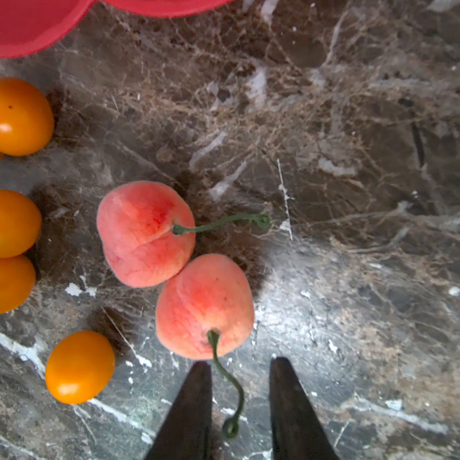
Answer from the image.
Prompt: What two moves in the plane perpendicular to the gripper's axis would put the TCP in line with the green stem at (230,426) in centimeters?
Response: It needs 0.6 centimetres to the left and 9.0 centimetres down.

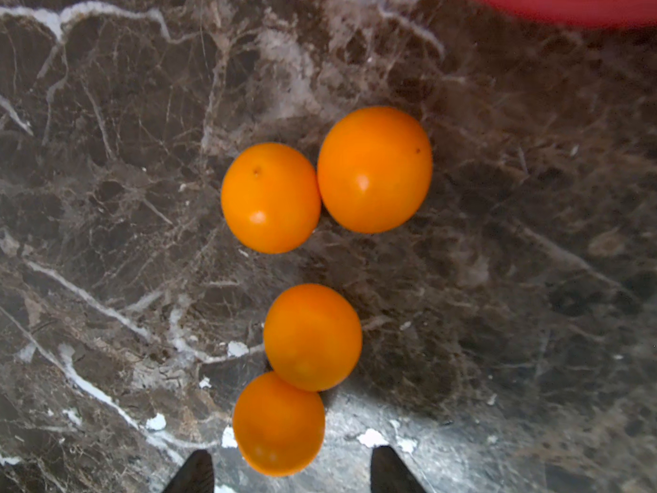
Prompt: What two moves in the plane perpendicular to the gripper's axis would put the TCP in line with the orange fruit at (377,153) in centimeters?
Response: It needs 2.2 centimetres to the right and 7.9 centimetres up.

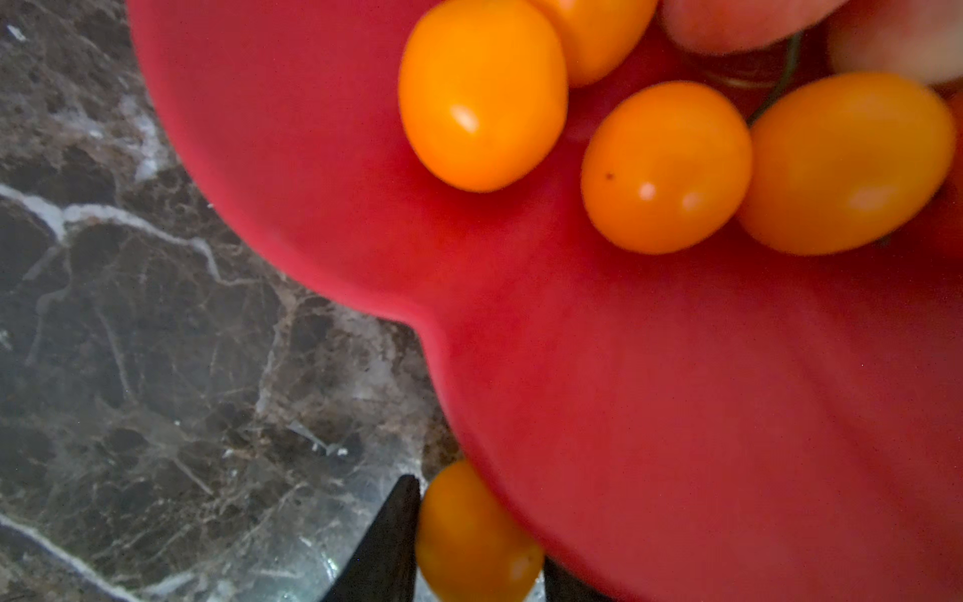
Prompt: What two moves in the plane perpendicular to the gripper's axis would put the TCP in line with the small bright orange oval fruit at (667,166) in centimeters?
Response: It needs 3.5 centimetres to the right and 8.0 centimetres up.

